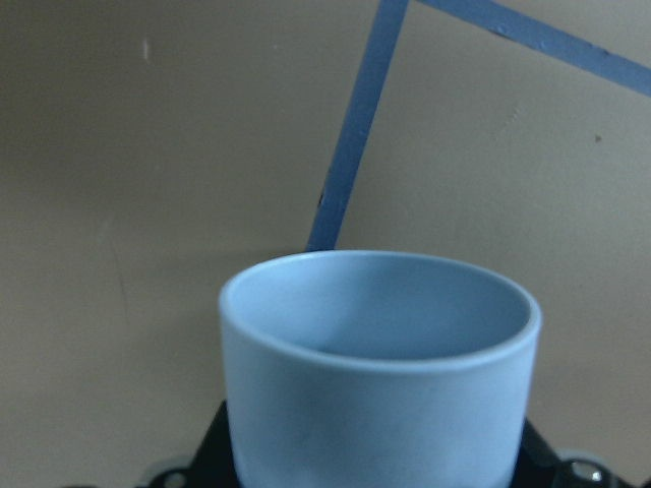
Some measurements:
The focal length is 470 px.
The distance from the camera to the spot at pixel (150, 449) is 172 mm.
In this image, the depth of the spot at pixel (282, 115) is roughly 163 mm.
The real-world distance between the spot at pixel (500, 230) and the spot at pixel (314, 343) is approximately 83 mm.
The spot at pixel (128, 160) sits 158 mm from the camera.
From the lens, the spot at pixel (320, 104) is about 165 mm away.
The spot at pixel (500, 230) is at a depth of 181 mm.
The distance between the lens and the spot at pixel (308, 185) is 168 mm.
